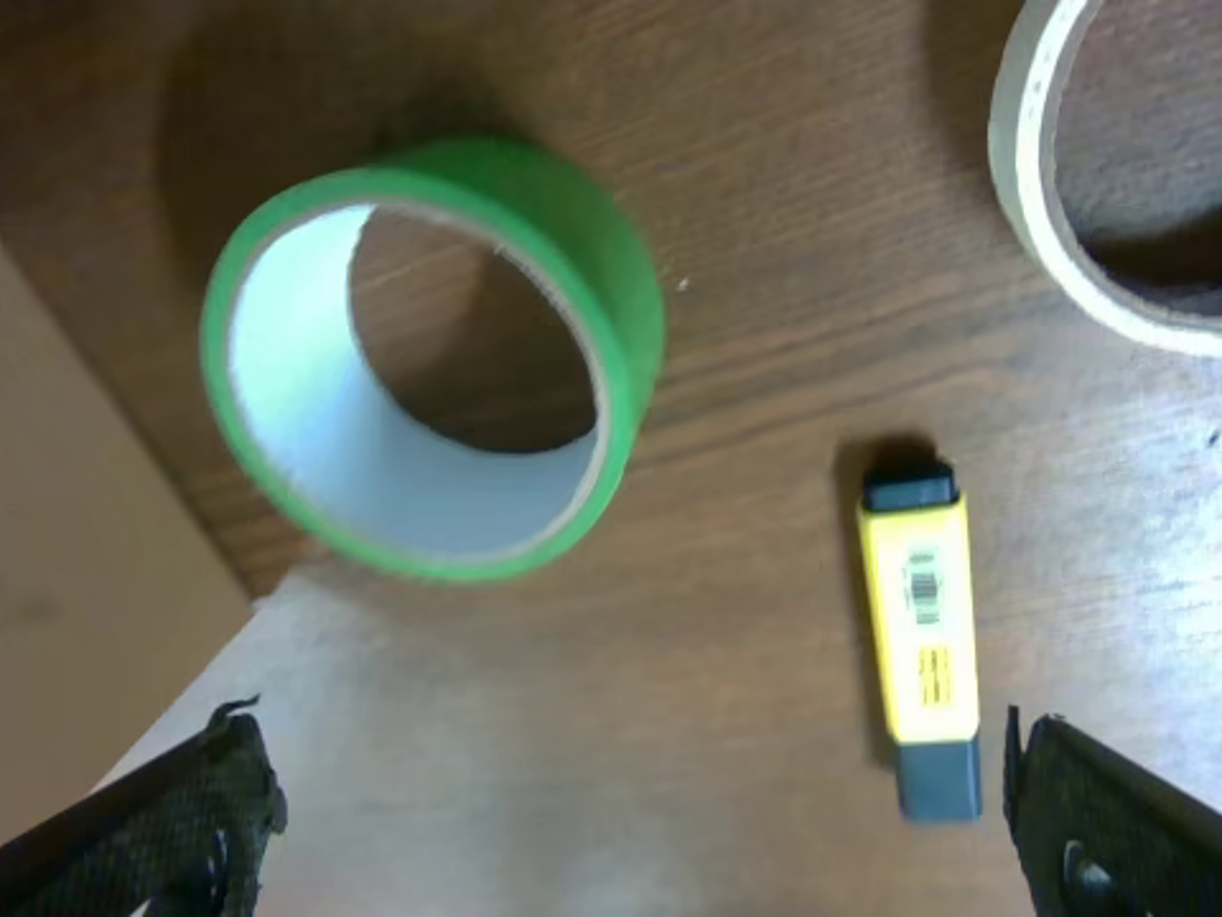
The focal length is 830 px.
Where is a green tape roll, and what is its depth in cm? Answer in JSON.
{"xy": [441, 510], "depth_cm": 20.6}
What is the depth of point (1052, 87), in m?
0.147
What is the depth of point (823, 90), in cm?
17.6
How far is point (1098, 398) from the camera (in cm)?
19.7
